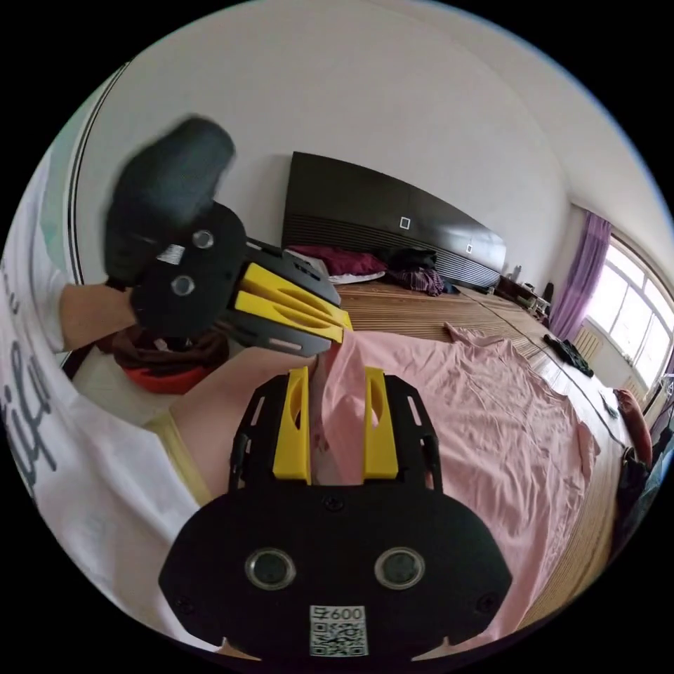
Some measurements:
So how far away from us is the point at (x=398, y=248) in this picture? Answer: 152.2 cm
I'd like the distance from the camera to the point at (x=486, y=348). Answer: 77.8 cm
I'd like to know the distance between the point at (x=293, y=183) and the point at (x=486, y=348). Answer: 169.2 cm
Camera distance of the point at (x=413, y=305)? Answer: 105.8 cm
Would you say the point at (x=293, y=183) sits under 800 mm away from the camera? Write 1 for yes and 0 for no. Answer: 0
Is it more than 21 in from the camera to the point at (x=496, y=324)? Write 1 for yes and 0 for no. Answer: 1
